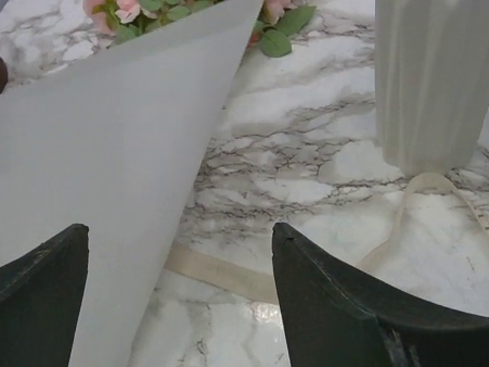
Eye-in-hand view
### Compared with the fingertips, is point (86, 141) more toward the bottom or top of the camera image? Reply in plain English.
Point (86, 141) is nearer the top of the camera image than the fingertips.

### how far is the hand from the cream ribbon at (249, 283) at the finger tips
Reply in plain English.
Straight-line range from the fingertips to the cream ribbon at (249, 283): 26.0 cm.

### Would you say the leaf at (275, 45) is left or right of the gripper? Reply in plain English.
Relative to the end effector, the leaf at (275, 45) falls on the right.

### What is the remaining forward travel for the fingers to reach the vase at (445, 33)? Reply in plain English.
The fingertips would come level with the vase at (445, 33) after a forward move of 13.1 cm.

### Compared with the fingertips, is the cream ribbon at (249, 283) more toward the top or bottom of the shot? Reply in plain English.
The cream ribbon at (249, 283) is closer to the bottom edge than the fingertips.

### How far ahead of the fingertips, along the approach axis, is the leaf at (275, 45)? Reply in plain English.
Along where the gripper points, the separation between its tips and the leaf at (275, 45) is 36.7 cm.

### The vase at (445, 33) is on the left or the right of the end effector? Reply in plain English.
Relative to the end effector, the vase at (445, 33) falls on the right.

